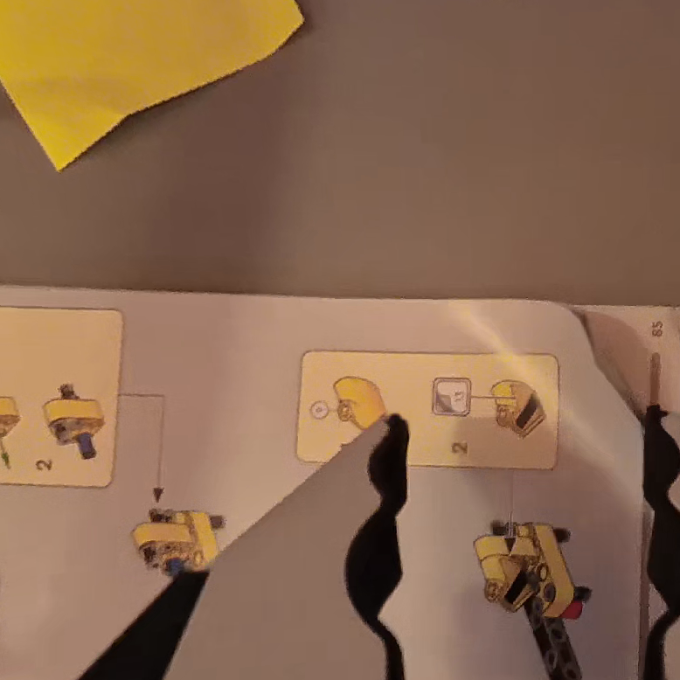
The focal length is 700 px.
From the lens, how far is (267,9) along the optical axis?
220 millimetres

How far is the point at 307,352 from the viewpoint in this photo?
19.0 cm

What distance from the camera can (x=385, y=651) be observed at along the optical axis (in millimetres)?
76

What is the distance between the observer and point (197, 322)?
7.93 inches

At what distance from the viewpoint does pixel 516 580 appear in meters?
0.158

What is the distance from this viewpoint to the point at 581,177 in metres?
0.182

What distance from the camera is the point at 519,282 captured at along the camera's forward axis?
180mm

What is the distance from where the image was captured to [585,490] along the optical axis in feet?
0.520

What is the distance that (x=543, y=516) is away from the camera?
0.160 meters
